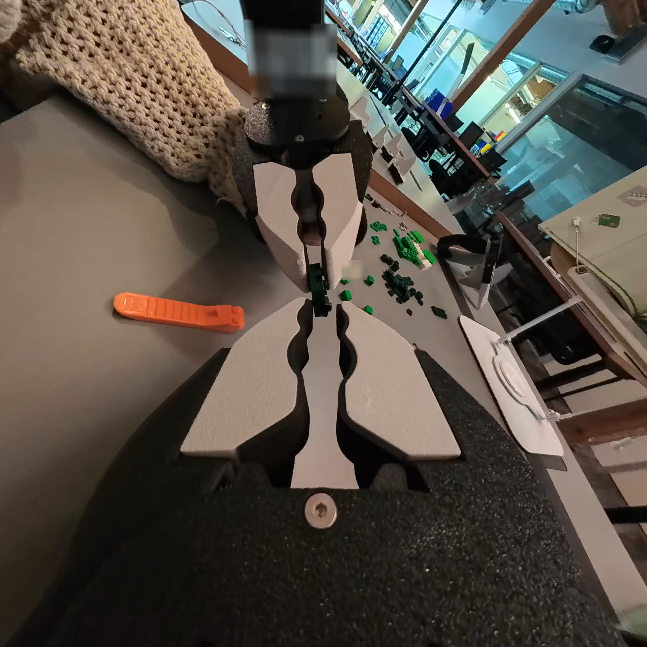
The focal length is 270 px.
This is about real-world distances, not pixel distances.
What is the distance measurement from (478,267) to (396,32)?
6.692m

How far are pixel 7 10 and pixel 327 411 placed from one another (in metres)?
0.285

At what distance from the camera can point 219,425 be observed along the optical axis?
0.224 feet

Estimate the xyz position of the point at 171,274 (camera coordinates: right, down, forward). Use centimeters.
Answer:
(-10.4, -3.3, 18.6)

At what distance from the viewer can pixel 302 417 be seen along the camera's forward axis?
0.243 ft

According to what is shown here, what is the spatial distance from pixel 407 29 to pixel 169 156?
683.1 cm

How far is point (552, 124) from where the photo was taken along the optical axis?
426.3cm

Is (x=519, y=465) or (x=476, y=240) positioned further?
(x=476, y=240)

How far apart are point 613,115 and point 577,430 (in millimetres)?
4441

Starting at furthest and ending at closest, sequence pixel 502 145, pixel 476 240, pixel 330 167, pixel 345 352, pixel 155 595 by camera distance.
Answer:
1. pixel 502 145
2. pixel 476 240
3. pixel 330 167
4. pixel 345 352
5. pixel 155 595

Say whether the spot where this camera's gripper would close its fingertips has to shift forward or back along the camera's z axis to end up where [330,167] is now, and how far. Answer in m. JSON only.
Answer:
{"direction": "forward", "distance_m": 0.029}

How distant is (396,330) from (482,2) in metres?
7.515

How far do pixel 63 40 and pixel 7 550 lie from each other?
0.325 metres

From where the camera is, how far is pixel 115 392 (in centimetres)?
13.3

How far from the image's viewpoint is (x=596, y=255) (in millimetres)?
366

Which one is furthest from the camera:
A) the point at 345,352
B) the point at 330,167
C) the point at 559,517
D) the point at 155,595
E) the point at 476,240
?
the point at 476,240

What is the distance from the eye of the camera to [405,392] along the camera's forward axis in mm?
78

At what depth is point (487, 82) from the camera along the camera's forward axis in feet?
15.740

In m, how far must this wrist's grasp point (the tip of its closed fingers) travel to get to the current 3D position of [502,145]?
6.384

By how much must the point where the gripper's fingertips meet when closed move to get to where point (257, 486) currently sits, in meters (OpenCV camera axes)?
(-0.014, 0.043, -0.087)

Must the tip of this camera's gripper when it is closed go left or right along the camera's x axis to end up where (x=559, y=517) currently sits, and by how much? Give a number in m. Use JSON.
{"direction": "right", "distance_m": 0.279}

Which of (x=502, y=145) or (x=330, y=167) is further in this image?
(x=502, y=145)

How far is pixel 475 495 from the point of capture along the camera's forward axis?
0.056 m

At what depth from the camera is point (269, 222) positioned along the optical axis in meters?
0.159

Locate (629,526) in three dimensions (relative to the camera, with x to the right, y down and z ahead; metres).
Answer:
(2.556, 1.692, 2.266)

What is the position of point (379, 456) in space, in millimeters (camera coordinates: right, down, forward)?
(14, 33, 67)

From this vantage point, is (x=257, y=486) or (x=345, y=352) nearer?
(x=257, y=486)
